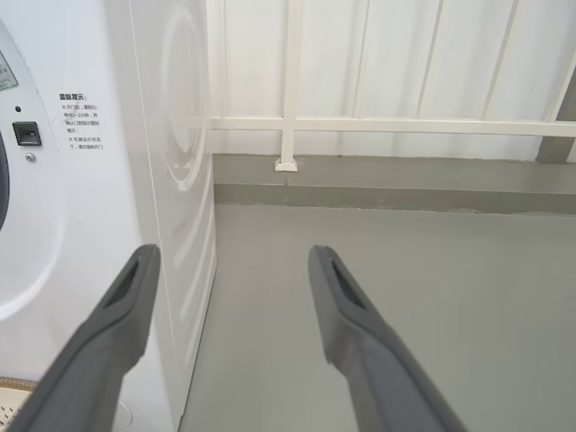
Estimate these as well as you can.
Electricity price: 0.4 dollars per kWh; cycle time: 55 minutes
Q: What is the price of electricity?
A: 0.4 dollars per kWh
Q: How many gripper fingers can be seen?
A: Two
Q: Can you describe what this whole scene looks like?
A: A white front-loading machine with printed text on its front stands at the left on a smooth grey floor. Behind the floor is a low grey ledge with a white railing in front of pale panels. Two grey gripper fingers reach in from the bottom of the view.
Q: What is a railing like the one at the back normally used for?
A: It is normally used as a barrier to keep people from falling over an edge.
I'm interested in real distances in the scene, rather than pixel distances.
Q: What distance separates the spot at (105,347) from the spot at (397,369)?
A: Estimated: 57 mm.
